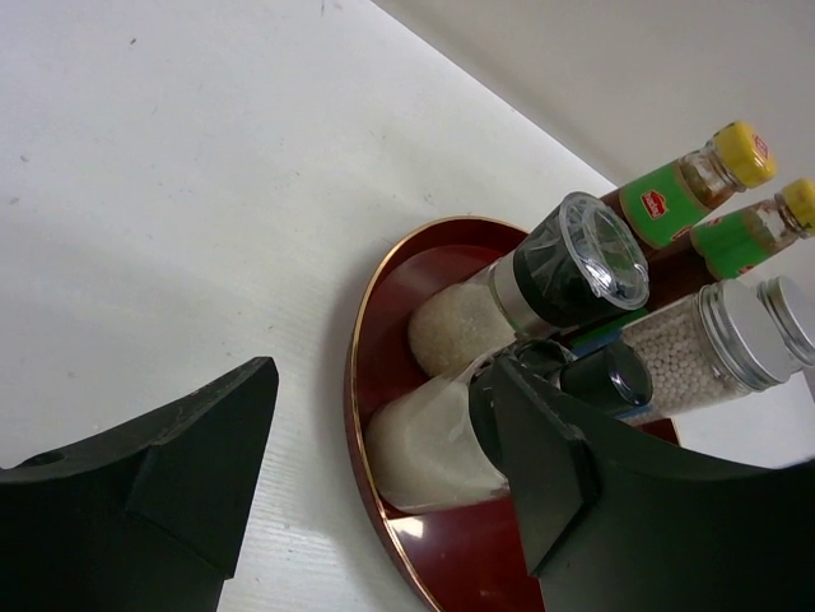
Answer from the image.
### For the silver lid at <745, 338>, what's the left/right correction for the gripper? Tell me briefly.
It comes to 17.0 cm to the right.

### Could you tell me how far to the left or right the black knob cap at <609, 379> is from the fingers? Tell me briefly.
Roughly 7.8 cm to the right for the black knob cap at <609, 379>.

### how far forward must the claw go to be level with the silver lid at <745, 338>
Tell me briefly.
The silver lid at <745, 338> is 5.7 cm ahead.

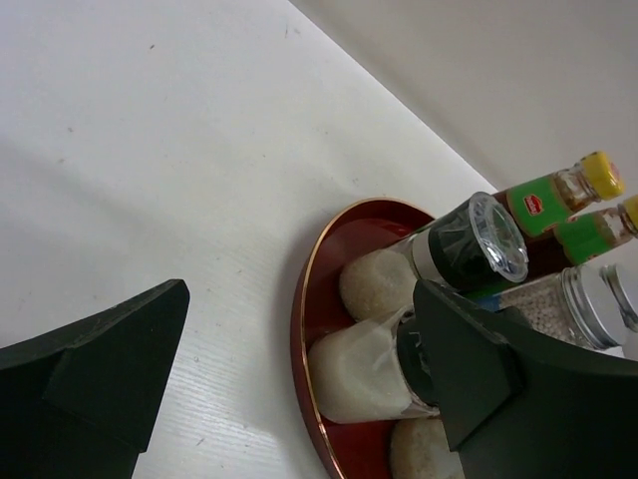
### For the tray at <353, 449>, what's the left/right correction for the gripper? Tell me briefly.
It comes to 3.4 cm to the right.

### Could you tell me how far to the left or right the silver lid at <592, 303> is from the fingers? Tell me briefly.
Roughly 18.6 cm to the right for the silver lid at <592, 303>.

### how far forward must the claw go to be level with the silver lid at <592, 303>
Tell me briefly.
The silver lid at <592, 303> is 4.6 cm ahead.

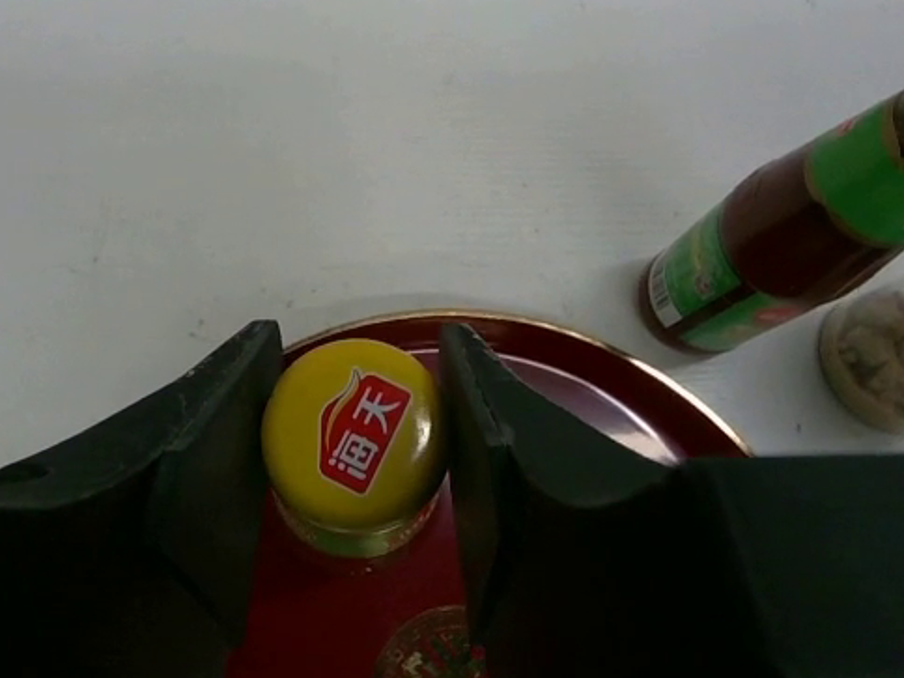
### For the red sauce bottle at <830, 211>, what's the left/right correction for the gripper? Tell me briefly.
It comes to 14.1 cm to the right.

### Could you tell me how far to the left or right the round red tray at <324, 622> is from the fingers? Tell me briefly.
Roughly 1.8 cm to the left for the round red tray at <324, 622>.

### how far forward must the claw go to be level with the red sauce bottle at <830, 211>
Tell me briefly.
The red sauce bottle at <830, 211> is 6.9 cm ahead.

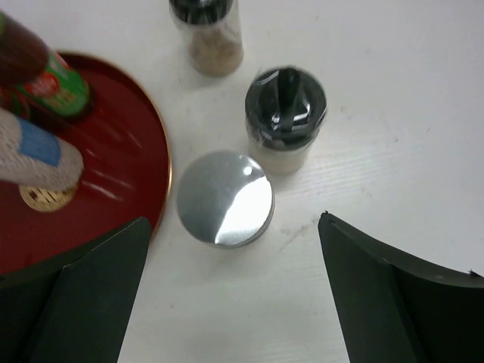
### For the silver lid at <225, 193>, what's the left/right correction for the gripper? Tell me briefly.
It comes to 0.5 cm to the left.

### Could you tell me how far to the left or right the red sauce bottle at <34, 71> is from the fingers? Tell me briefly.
Roughly 18.2 cm to the left for the red sauce bottle at <34, 71>.

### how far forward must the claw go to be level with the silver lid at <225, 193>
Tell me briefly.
The silver lid at <225, 193> is 2.7 cm ahead.

